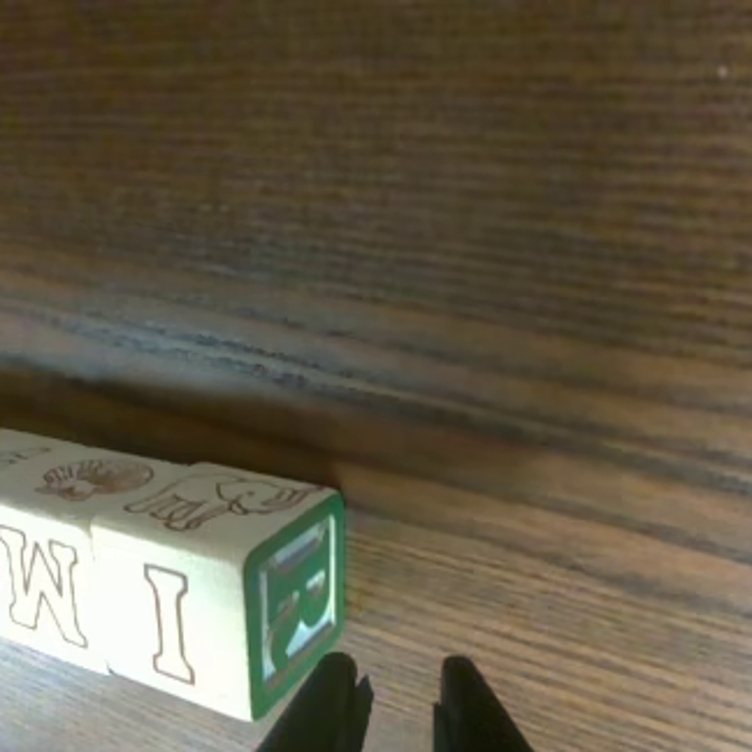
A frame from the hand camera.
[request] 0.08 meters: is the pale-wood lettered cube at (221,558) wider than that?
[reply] No.
